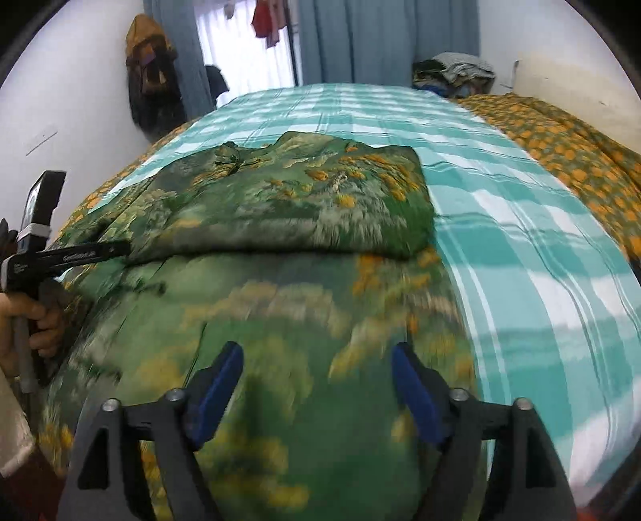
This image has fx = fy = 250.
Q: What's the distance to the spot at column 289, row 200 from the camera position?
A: Approx. 231 millimetres
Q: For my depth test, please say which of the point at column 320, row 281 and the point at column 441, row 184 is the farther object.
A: The point at column 441, row 184
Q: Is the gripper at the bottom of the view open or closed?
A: Open.
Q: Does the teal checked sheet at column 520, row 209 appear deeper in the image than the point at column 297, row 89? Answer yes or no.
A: No
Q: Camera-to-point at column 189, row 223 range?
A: Approx. 223 millimetres
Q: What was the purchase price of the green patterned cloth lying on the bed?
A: The photo cannot show that.
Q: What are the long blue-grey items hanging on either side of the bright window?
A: Curtains.
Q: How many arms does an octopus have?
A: Eight.
